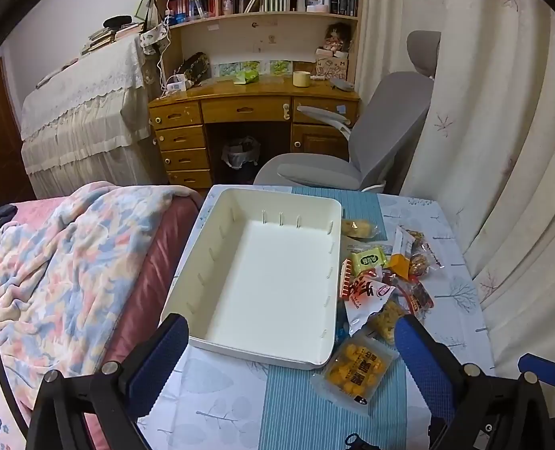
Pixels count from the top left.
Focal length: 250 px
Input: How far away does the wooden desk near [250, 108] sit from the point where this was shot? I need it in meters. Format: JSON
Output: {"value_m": 1.192}
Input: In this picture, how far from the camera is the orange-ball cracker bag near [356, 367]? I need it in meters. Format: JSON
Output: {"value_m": 0.293}
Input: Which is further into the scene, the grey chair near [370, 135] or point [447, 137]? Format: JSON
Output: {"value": "grey chair near [370, 135]"}
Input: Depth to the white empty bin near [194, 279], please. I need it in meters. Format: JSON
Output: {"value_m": 0.404}
